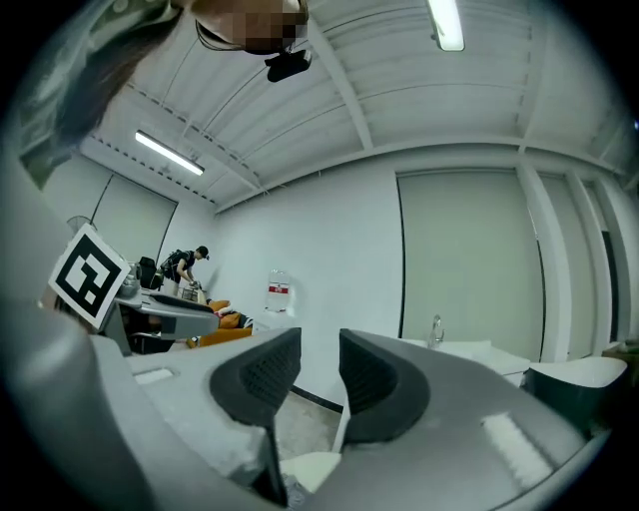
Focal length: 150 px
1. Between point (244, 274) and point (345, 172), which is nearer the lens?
Point (345, 172).
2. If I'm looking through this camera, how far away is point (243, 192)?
Approximately 2.47 meters.
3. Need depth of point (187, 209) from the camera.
Approximately 2.41 meters.
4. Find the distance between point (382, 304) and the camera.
Approximately 1.15 meters.
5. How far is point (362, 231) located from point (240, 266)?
Approximately 1.88 meters.
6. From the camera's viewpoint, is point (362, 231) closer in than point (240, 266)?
Yes.
